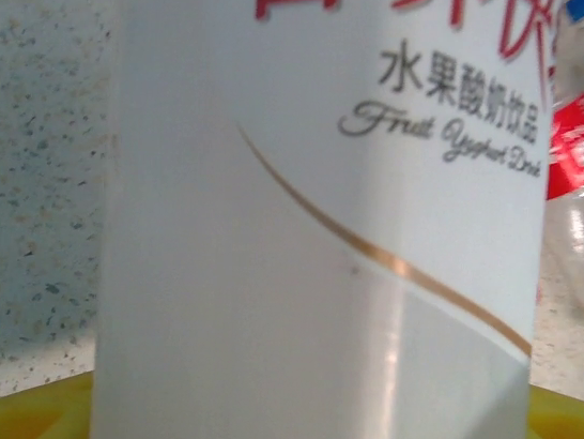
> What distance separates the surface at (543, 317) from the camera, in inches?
11.0 inches.
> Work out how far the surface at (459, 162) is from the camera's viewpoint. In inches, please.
Looks like 1.7 inches.
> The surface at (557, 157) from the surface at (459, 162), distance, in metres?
The distance is about 0.236 metres.
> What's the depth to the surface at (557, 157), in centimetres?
23.7 centimetres.
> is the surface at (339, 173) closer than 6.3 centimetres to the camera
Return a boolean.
True
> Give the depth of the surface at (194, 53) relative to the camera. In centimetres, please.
I'd say 4.3 centimetres.
